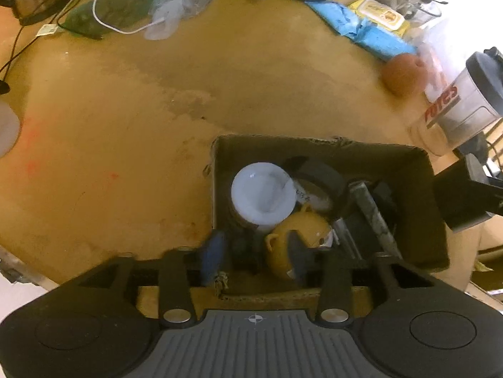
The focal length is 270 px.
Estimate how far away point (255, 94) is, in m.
0.333
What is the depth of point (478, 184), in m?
0.142
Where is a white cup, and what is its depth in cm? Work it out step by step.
Location: (263, 193)
Endpoints: (239, 170), (286, 217)
Span in the image = sqrt((286 - 239)**2 + (217 - 170)**2) = 66 px
Real span ~ 5.3 cm
Distance from the camera = focal length * real span / span in the image = 270 * 5.3 / 66 = 21.7 cm
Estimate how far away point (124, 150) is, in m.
0.273
